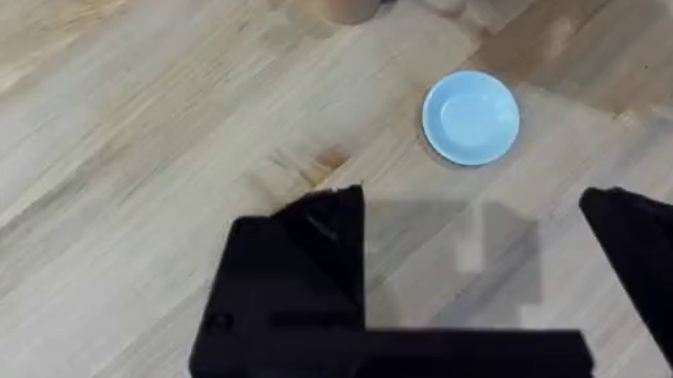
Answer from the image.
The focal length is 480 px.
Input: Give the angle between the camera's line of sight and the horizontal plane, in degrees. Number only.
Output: 83
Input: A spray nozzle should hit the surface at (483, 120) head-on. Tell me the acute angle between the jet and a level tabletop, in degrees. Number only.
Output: 89
